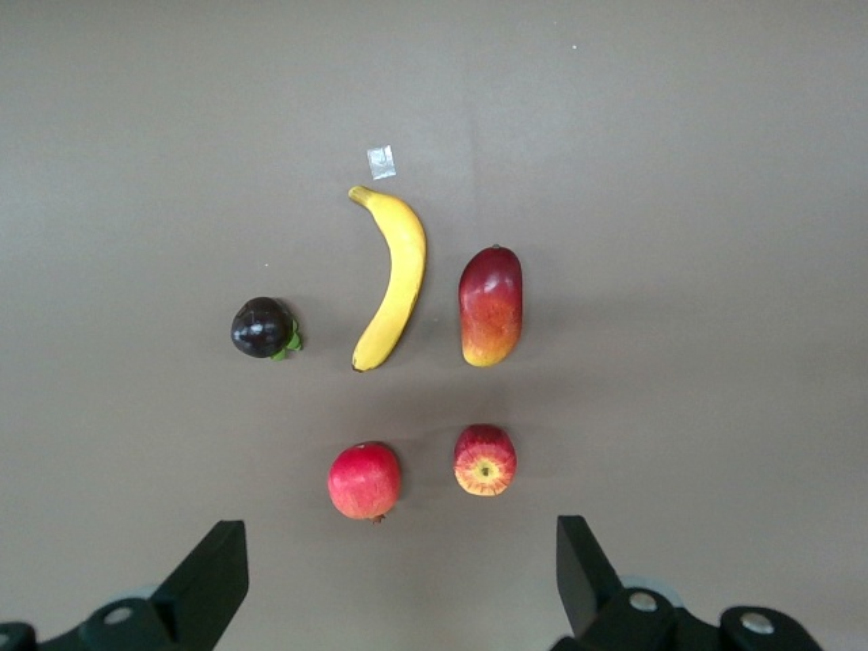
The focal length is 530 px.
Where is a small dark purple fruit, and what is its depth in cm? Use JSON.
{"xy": [263, 324], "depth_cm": 52.4}
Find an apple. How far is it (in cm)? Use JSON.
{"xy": [483, 464], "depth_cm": 52.9}
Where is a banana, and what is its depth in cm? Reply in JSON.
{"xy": [399, 224], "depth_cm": 51.6}
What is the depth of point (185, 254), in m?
0.56
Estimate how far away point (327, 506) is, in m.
0.62
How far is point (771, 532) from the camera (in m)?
0.60
